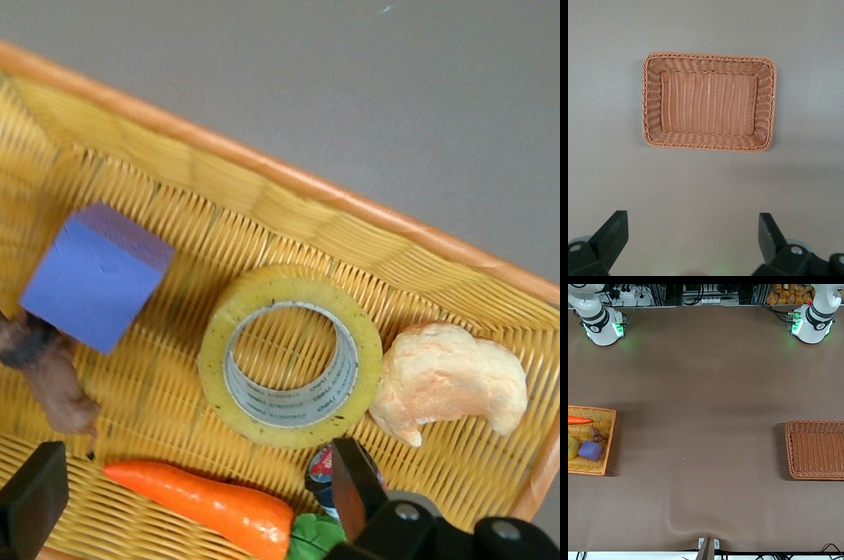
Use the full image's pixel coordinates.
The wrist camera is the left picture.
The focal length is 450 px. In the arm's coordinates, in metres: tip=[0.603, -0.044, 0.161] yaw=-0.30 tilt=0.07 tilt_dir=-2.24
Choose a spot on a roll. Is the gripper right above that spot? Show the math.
Roll: pixel (289, 356)
Going straight down, the gripper lands at: (214, 349)
Error right in the image ≈ 0.051 m
Error up in the image ≈ -0.024 m
Image right, in the arm's axes = (cos(yaw), sin(yaw)) = (cos(-0.30), sin(-0.30)) = (0.955, -0.296)
Image up, in the arm's axes = (-sin(yaw), cos(yaw)) = (0.296, 0.955)
Move = error right · image right + error up · image up = 0.051 · (0.955, -0.296) + (-0.024) · (0.296, 0.955) = (0.042, -0.038) m
Goal = tip + move = (0.603, -0.044) + (0.042, -0.038) = (0.645, -0.082) m
Length of the move = √(0.042² + (-0.038)²) = 0.057 m
Lined up (within 0.02 m)? 0.057 ≥ 0.02, so no
